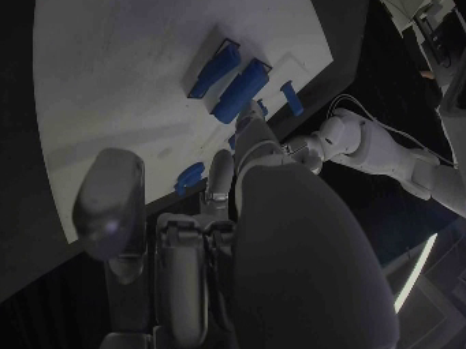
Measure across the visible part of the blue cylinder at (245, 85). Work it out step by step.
True span ~ 6.3 cm
Edges: (216, 118), (264, 65)
Span in pixels = sqrt((264 - 216)**2 + (118 - 65)**2) = 72 px
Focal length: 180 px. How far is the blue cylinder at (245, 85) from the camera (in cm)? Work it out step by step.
Depth = focal length * true span / span in pixels = 180 * 6.3 / 72 = 15.8 cm
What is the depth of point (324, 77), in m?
0.36
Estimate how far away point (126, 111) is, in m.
0.13
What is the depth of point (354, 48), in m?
0.30
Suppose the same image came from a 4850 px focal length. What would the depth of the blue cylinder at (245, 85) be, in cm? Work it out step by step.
Depth = focal length * true span / span in pixels = 4850 * 6.3 / 72 = 424.4 cm
